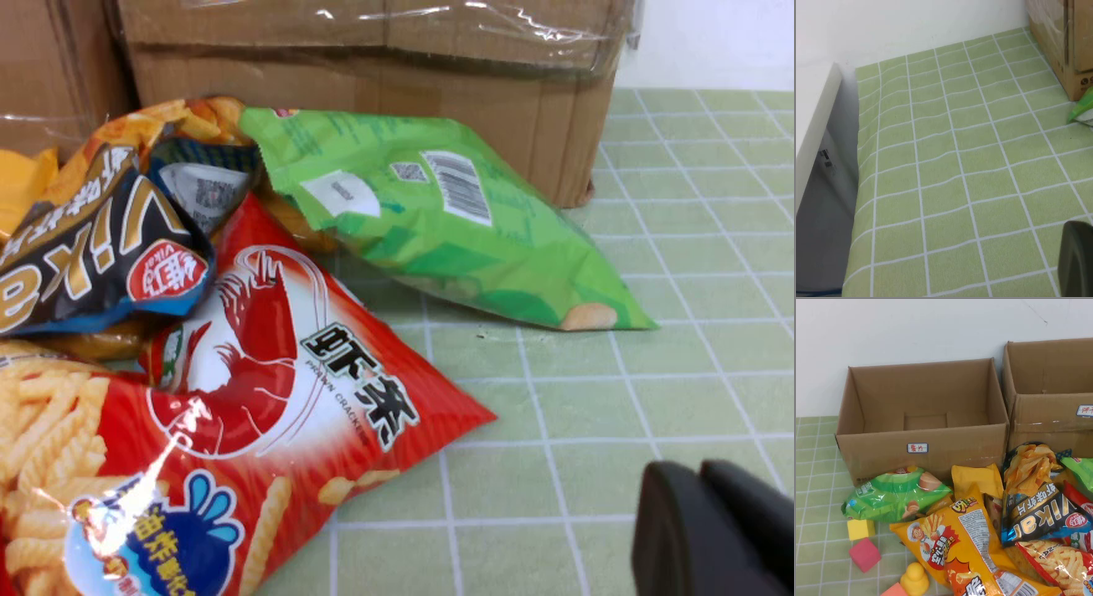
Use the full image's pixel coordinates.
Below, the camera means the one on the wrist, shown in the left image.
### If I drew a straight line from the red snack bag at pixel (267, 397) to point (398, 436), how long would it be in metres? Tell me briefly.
Just about 0.060 m.

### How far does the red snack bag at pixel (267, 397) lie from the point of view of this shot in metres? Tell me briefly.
0.276 m or so.

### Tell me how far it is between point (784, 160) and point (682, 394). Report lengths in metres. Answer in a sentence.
That's roughly 0.273 m.

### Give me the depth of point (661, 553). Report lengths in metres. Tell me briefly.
0.104 m, roughly.

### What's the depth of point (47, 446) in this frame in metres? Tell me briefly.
Somewhere near 0.250 m.

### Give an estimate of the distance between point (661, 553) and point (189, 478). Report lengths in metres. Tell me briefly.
About 0.183 m apart.

